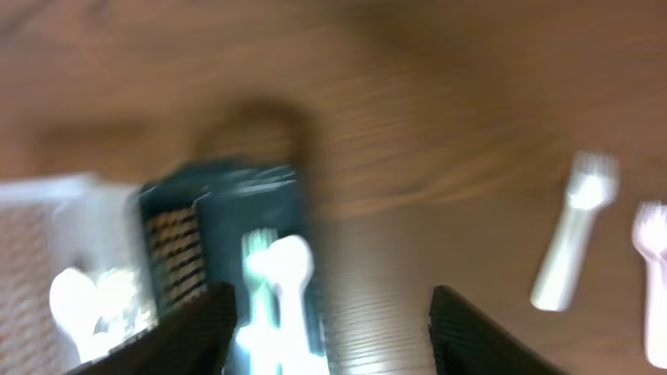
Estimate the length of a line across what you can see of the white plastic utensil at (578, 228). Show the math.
Actual size ≈ 15.8 cm
Edge pixels: (552, 310), (602, 155)
Size in pixels = √((602 - 552)² + (310 - 155)²) = 163 px
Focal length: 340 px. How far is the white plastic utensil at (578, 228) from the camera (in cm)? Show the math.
Distance = focal length × actual size / size in pixels = 340 × 15.8 / 163 = 33.0 cm
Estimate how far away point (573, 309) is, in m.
0.329
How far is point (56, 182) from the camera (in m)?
0.341
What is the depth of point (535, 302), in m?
0.329
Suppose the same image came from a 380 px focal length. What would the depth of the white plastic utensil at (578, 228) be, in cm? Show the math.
Distance = focal length × actual size / size in pixels = 380 × 15.8 / 163 = 36.8 cm
